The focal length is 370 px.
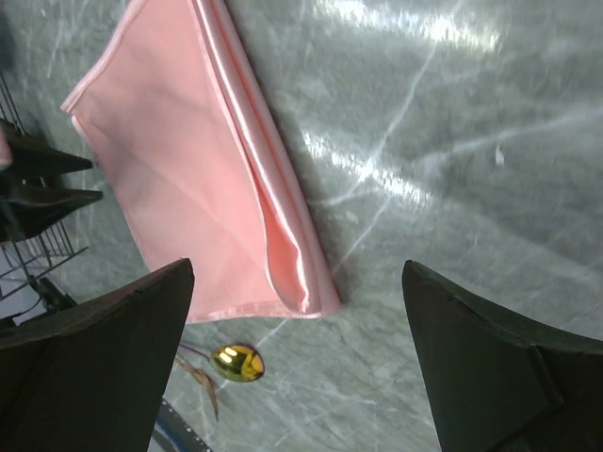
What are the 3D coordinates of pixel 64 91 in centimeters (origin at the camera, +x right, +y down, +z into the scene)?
(-25.9, -14.0, 38.9)

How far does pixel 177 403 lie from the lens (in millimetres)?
473

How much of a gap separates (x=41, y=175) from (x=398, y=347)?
0.364 metres

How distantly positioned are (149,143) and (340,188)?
0.194 meters

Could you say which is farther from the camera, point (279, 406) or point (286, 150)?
point (279, 406)

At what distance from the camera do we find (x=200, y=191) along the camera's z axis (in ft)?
0.969

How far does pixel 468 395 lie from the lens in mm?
88

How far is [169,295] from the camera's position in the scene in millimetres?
125

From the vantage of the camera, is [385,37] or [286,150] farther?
[286,150]

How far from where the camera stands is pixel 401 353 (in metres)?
0.227

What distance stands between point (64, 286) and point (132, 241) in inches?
12.44

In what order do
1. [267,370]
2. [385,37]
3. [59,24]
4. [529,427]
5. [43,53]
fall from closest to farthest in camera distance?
1. [529,427]
2. [385,37]
3. [267,370]
4. [59,24]
5. [43,53]

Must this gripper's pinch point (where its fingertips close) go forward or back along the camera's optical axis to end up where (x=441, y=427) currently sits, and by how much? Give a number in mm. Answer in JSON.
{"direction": "back", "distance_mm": 43}

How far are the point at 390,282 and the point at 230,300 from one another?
16.0cm

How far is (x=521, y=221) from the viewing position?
16.3 centimetres

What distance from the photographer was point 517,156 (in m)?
0.156

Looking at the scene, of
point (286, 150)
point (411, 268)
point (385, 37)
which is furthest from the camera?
point (286, 150)

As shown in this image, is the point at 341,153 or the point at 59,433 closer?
the point at 59,433

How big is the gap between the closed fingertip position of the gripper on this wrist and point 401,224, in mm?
77

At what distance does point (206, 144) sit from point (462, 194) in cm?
18.2

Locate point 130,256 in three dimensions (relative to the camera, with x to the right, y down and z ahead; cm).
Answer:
(-20.2, 3.7, 41.7)

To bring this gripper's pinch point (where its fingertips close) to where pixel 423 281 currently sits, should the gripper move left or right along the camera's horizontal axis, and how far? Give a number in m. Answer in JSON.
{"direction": "right", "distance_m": 0.044}

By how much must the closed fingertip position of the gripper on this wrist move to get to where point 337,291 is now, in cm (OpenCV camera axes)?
(2.4, 2.6, 9.4)

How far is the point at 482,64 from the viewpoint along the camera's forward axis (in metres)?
0.153

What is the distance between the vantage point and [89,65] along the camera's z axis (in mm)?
341

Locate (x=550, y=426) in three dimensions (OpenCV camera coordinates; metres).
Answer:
(0.041, 0.034, 0.061)

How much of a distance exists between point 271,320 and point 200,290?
89mm
